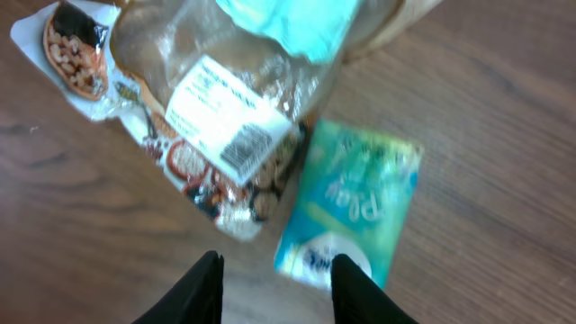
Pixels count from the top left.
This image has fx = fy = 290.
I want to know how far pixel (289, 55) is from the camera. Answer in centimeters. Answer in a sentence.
Pixel (289, 55) is at a depth of 12.7 cm.
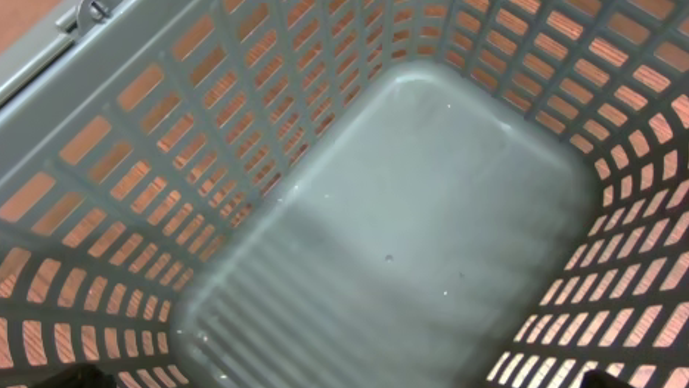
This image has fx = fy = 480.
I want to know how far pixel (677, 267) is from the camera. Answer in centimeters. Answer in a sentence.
Pixel (677, 267) is at a depth of 22.5 cm.
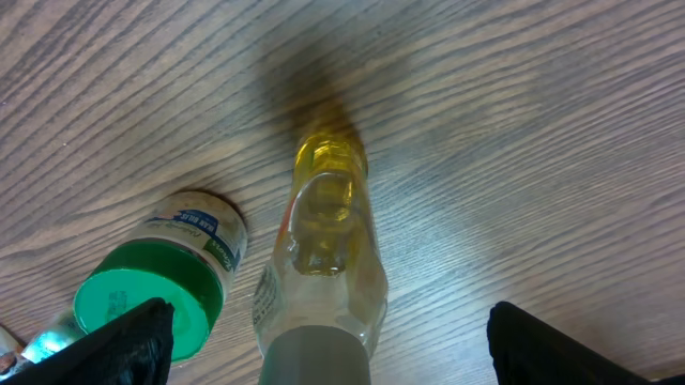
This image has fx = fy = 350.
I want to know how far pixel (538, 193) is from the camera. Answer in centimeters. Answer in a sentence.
Pixel (538, 193) is at a depth of 23.3 cm.
